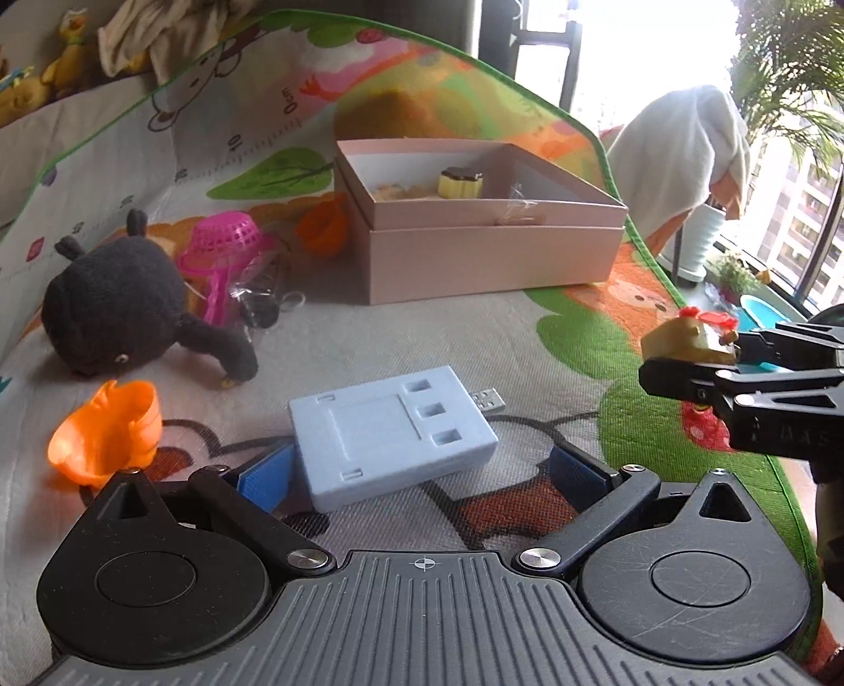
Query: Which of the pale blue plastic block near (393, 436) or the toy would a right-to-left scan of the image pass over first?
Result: the toy
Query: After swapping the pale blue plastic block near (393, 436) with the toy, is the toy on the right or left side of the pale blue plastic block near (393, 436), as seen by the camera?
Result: left
